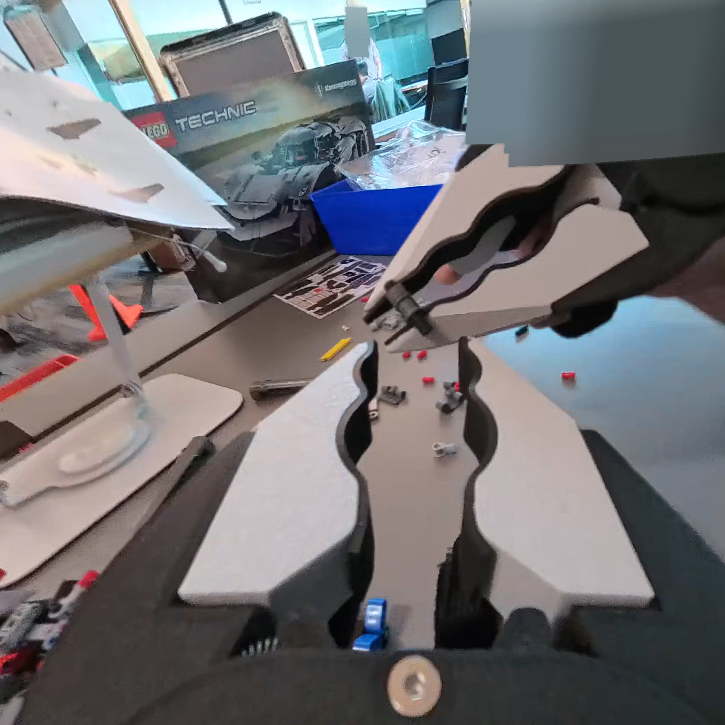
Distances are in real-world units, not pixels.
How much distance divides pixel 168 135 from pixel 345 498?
2.211ft

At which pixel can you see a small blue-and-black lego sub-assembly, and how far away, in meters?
[371, 624], 0.198 meters

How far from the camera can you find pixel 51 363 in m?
2.224

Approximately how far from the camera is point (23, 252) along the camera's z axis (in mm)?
330

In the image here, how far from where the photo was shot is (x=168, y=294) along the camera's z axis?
12.266 feet

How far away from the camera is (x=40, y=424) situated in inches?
20.61

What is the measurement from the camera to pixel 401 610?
0.214 m

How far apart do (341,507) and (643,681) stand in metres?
0.049

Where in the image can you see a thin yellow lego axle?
(336, 349)

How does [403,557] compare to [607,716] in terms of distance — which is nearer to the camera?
[607,716]

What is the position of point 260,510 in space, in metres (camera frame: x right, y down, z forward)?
(-0.017, 0.026, 0.077)

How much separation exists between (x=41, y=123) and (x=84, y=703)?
0.501m

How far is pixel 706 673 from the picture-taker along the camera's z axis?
4.6cm

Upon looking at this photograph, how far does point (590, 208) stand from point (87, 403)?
1.847ft

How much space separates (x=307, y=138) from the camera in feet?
2.398

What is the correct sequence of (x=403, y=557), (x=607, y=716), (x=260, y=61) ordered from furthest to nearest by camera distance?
(x=260, y=61) > (x=403, y=557) > (x=607, y=716)

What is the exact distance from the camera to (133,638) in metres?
0.060

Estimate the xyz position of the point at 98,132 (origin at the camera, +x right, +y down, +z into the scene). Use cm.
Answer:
(-23.8, -21.1, 45.2)

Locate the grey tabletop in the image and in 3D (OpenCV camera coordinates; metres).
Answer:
(627,374), at (0.207, 0.010, 0.309)
